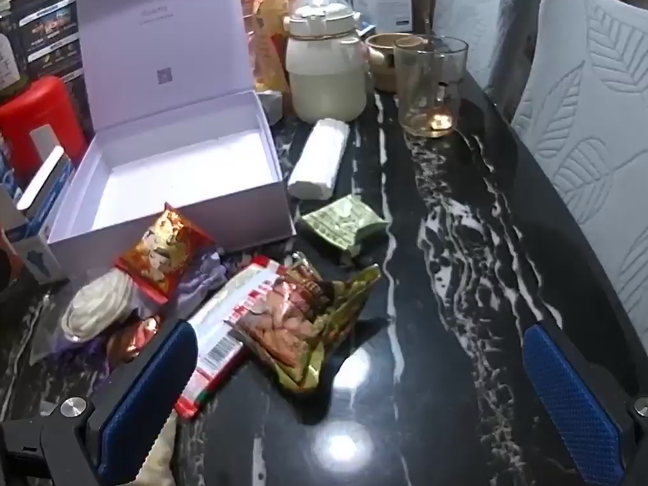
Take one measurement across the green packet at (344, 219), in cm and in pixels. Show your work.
Physical span ~ 4.5 cm
Edges: (326, 241), (362, 200)
Apparent span = sqrt((362 - 326)**2 + (241 - 200)**2) = 55 px
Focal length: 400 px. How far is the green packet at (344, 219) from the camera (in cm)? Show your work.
Distance from the camera = focal length * physical span / apparent span = 400 * 4.5 / 55 = 32.7 cm
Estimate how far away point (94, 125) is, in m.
0.418
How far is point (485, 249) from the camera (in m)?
0.318
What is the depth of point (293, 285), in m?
0.233
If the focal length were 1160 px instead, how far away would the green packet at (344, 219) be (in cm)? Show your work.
Distance from the camera = focal length * physical span / apparent span = 1160 * 4.5 / 55 = 94.9 cm
